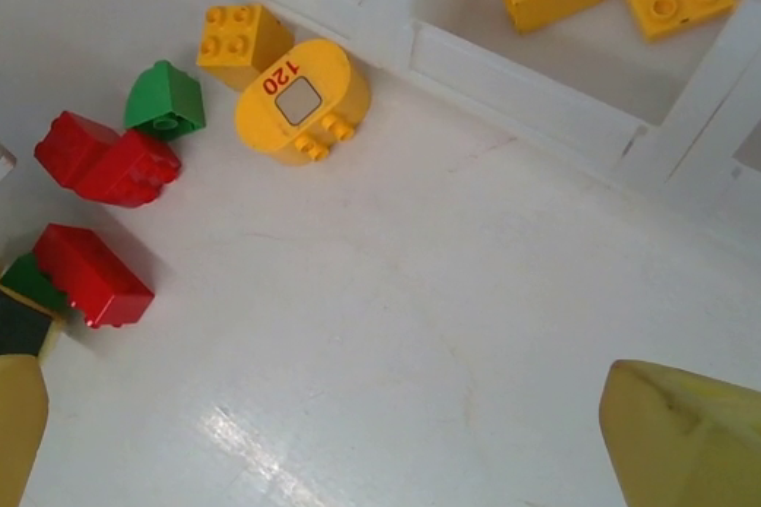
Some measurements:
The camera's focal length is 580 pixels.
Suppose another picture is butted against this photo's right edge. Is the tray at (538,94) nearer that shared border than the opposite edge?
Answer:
yes
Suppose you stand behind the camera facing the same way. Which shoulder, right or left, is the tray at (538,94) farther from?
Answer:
left
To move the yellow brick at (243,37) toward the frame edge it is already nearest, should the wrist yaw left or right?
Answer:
right
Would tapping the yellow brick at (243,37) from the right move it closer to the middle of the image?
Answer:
no
